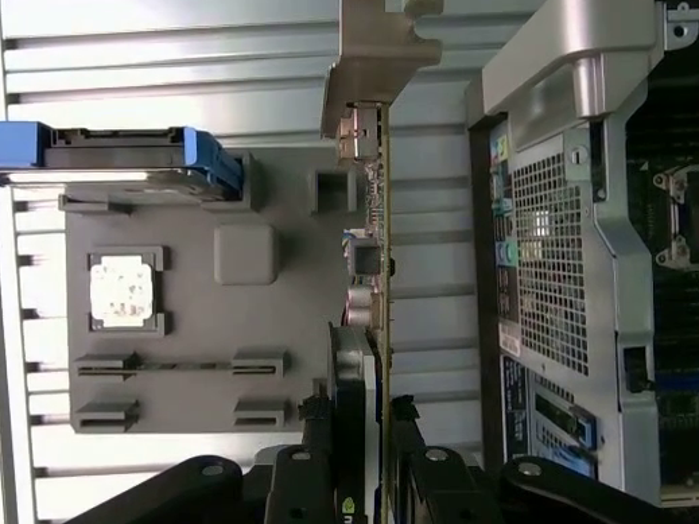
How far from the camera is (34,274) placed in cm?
38.4

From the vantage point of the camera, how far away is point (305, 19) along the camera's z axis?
38.4cm

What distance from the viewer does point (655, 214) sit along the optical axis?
382 millimetres

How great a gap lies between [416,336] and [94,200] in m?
0.243

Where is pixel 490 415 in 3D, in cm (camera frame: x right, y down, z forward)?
(10.1, 11.0, 38.5)

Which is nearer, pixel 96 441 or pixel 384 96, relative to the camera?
pixel 384 96

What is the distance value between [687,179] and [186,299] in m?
0.369

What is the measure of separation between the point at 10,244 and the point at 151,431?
17.4 cm

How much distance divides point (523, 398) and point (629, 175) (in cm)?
17.7

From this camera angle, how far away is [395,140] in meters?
0.390

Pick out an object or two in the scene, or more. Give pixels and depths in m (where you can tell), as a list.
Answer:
- holder (210,317): 0.384 m
- gpu (375,237)

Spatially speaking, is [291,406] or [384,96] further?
[291,406]

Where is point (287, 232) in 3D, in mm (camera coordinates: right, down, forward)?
(-45, -22, 385)

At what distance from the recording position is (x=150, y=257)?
369mm

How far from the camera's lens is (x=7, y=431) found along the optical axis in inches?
15.34

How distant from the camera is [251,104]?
0.386m

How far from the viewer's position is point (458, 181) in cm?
39.3
